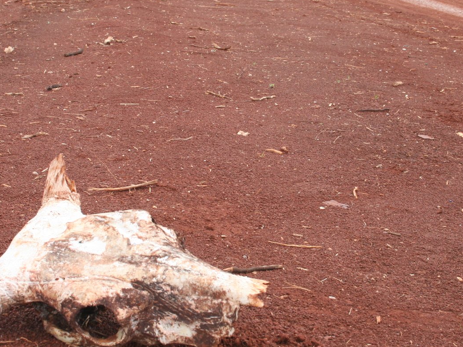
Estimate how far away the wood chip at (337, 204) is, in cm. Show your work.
Edges: (322, 202), (349, 206)
Real size ~ 22.4 cm
Size in pixels = sqrt((349 - 322)**2 + (206 - 202)**2) = 27 px
Focal length ~ 550 px
Distance = focal length * real size / size in pixels = 550 * 22.4 / 27 = 456.3 cm
